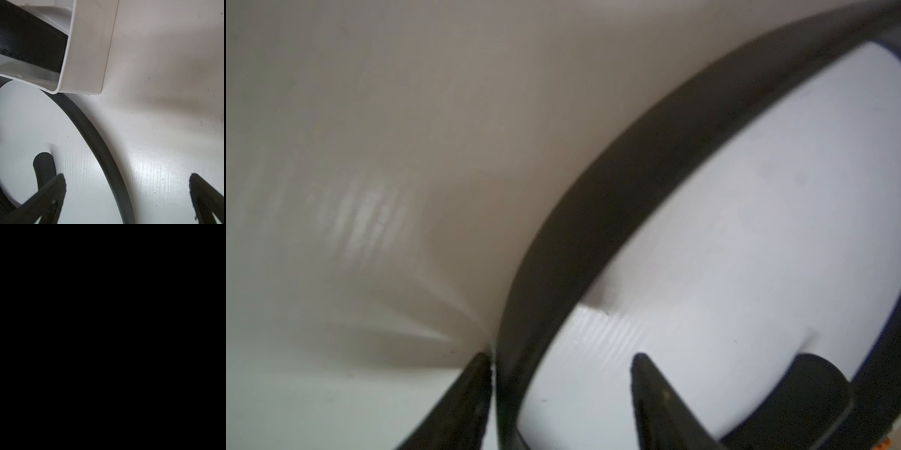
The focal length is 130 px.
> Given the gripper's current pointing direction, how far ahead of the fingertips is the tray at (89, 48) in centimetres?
around 10.0 centimeters
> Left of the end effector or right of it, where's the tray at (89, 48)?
left
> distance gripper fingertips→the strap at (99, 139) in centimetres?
around 10.6 centimeters
